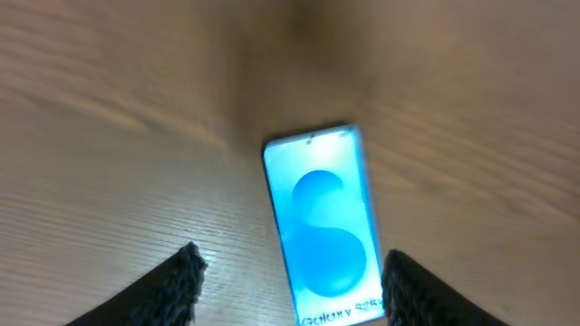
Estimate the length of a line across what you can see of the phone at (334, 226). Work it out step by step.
Physical span: about 7.6 cm
Edges: (280, 238), (373, 219)
Span in pixels = sqrt((373 - 280)^2 + (238 - 219)^2) = 95 px
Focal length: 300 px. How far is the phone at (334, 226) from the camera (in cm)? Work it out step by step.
Depth = focal length * physical span / span in pixels = 300 * 7.6 / 95 = 24.0 cm
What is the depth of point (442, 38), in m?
0.249
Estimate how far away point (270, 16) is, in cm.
22.7
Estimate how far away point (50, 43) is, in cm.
20.5
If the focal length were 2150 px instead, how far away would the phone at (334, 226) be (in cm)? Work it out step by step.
Depth = focal length * physical span / span in pixels = 2150 * 7.6 / 95 = 172.0 cm
